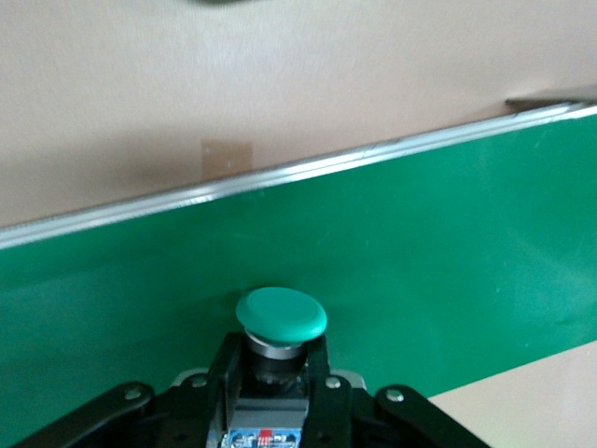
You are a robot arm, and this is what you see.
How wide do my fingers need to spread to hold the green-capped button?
That'd be about 1.5 inches.
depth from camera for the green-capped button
I'd say 5.9 inches.
